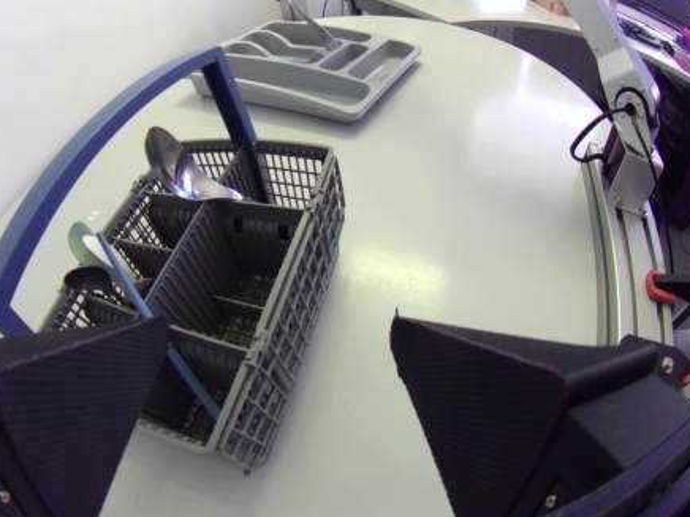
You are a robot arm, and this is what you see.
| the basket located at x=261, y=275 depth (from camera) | 30 cm. |
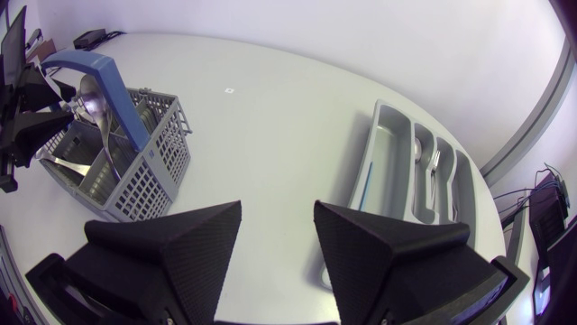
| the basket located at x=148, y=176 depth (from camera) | 18 cm. |
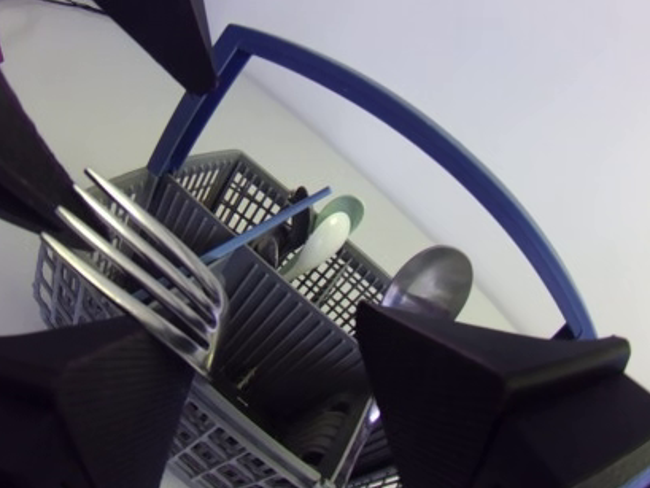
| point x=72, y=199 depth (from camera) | 6 cm. |
